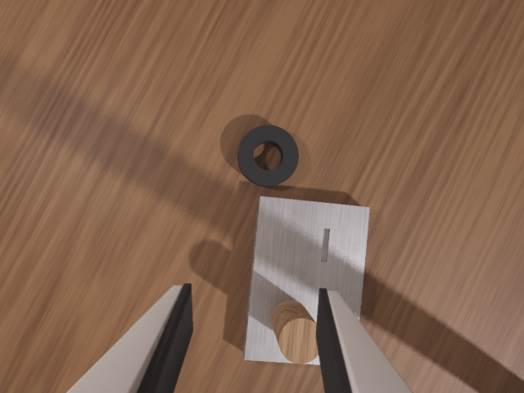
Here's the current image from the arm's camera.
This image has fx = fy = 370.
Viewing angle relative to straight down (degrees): 5
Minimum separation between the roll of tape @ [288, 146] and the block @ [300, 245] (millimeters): 11
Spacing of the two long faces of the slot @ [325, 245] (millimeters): 7
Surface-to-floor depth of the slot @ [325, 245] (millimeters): 5
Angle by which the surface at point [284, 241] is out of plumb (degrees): 90
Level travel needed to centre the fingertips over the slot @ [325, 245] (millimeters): 96
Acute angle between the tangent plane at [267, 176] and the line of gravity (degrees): 90
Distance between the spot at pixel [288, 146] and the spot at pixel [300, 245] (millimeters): 107
